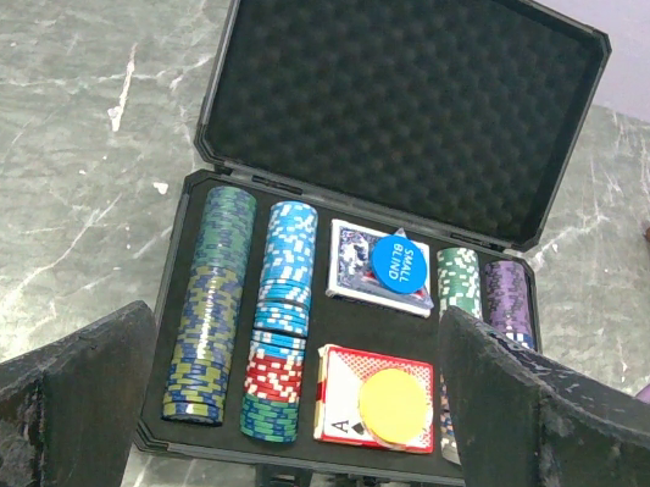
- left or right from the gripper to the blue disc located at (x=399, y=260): right
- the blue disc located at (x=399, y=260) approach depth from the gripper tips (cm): 18
